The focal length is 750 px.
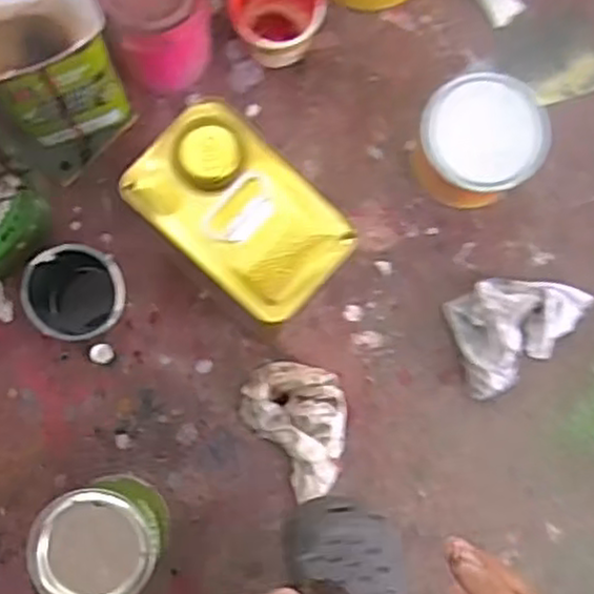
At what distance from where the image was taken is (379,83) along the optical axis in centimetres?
89.7

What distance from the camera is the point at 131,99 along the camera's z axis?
0.87 m

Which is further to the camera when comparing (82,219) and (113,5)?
(82,219)

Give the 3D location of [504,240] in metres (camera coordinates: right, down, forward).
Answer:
(0.242, -0.066, 0.878)

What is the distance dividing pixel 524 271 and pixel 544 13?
12.97 inches

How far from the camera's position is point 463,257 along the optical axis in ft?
2.83

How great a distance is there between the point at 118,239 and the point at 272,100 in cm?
24.9

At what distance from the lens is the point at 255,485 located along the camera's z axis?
810 mm

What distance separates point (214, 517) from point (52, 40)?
51.6 cm

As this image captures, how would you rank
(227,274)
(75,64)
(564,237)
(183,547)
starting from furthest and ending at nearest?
(564,237) → (183,547) → (75,64) → (227,274)

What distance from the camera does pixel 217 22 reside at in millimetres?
881

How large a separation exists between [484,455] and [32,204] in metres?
0.56

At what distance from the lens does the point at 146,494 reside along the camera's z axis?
766 millimetres

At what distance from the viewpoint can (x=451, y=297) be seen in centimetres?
85.7

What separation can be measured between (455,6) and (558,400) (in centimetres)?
49.0

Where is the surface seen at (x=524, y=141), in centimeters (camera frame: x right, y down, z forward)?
(24.1, -16.4, 80.3)

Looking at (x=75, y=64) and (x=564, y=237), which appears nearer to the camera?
(x=75, y=64)

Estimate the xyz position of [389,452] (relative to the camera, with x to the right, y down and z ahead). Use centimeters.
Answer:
(10.3, 17.3, 82.2)

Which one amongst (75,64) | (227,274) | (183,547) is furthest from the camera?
(183,547)

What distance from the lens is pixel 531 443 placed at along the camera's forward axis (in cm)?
83.8

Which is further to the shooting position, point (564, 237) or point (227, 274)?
point (564, 237)

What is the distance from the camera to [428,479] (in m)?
0.82

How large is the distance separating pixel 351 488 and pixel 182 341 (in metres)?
0.25
